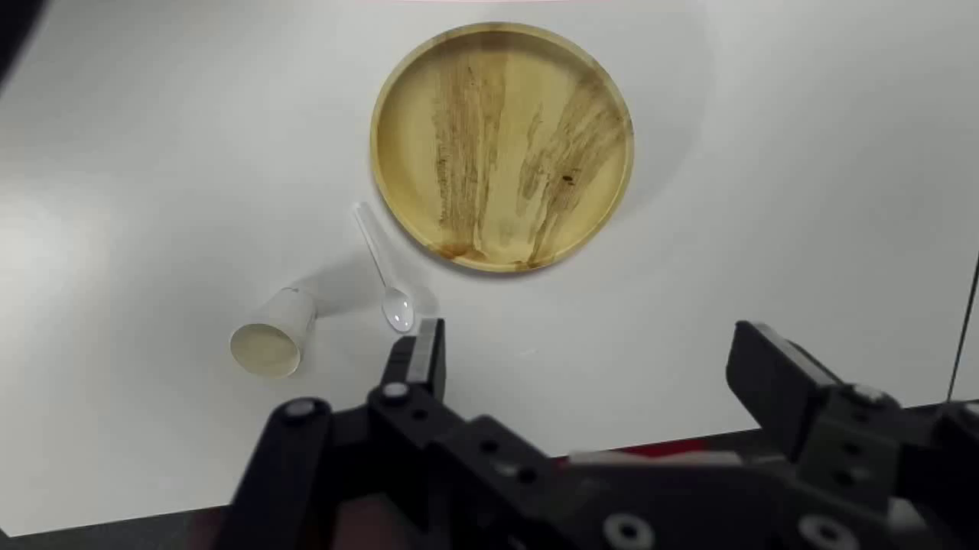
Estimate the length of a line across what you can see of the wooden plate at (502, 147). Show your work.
Actual size: about 25.7 cm
Edge pixels: (370, 147), (632, 147)
Size in the image = 632 - 370 = 262 px
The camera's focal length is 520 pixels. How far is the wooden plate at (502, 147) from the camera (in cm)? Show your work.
Depth = focal length * actual size / size in the image = 520 * 25.7 / 262 = 51.0 cm
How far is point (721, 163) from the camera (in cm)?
56.3
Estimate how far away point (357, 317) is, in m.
0.672
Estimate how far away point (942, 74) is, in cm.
51.6
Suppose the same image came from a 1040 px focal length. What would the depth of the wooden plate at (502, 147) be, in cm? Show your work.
Depth = focal length * actual size / size in the image = 1040 * 25.7 / 262 = 102.0 cm
